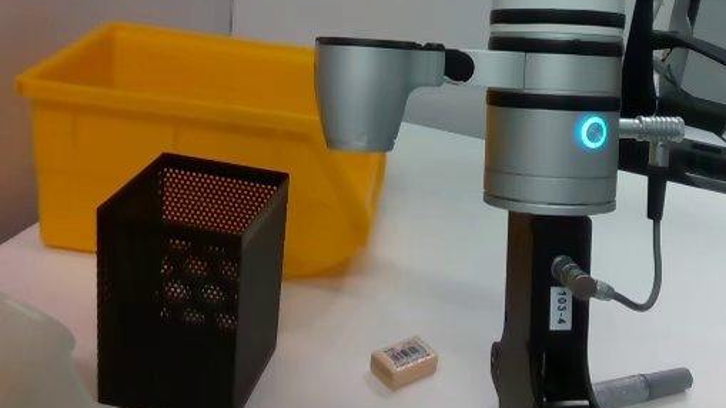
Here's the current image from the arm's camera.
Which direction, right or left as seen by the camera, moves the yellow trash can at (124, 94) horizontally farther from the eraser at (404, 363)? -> left
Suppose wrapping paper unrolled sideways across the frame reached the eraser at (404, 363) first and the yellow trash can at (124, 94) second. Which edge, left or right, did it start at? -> right
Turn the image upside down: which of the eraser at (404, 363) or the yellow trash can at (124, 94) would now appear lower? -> the yellow trash can
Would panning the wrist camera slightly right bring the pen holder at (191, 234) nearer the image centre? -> no
